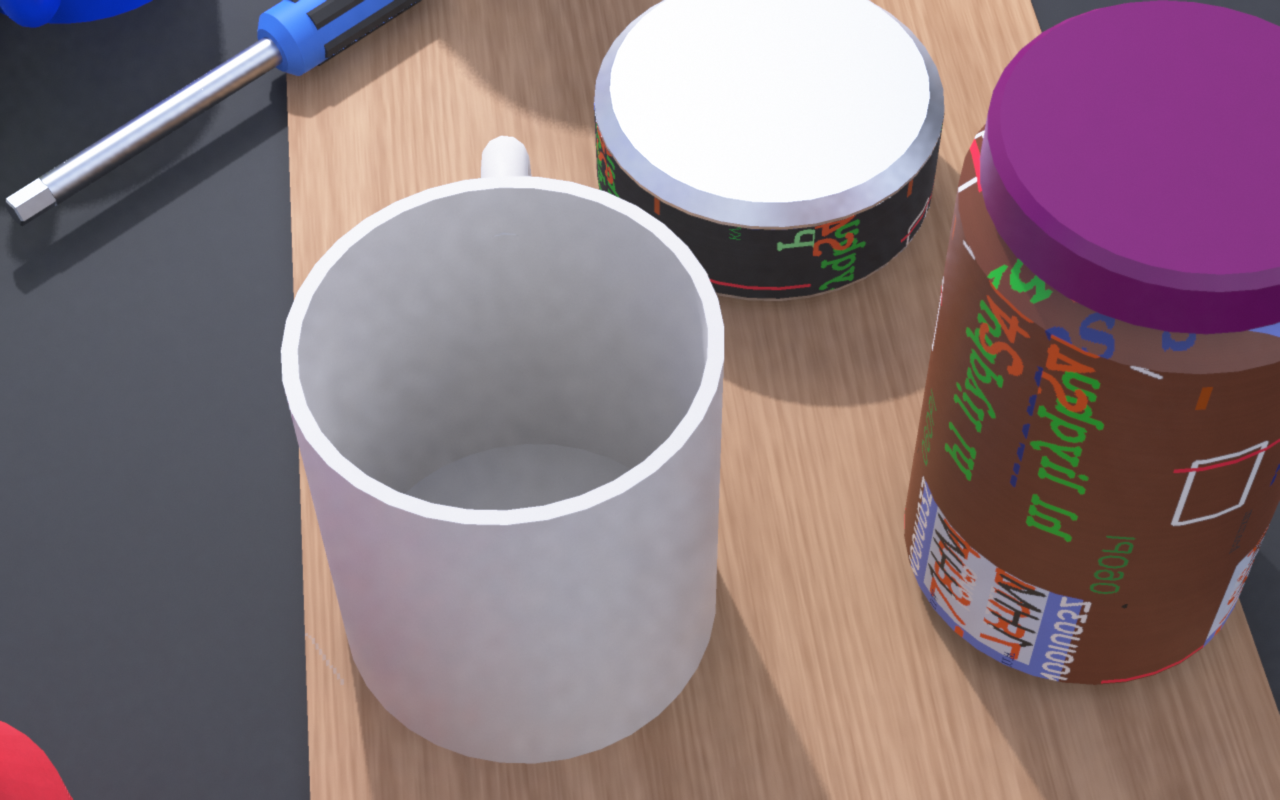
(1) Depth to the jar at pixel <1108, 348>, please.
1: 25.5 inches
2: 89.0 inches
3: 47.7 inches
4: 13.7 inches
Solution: 4: 13.7 inches
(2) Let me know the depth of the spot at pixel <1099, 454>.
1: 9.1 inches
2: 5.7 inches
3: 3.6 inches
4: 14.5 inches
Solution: 4: 14.5 inches
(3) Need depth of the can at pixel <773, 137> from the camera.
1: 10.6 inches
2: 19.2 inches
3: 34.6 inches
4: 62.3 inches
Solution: 2: 19.2 inches
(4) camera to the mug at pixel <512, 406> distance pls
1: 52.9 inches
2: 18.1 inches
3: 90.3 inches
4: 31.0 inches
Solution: 2: 18.1 inches
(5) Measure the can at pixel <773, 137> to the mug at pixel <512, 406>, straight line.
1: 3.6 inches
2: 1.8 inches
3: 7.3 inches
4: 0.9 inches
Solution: 1: 3.6 inches
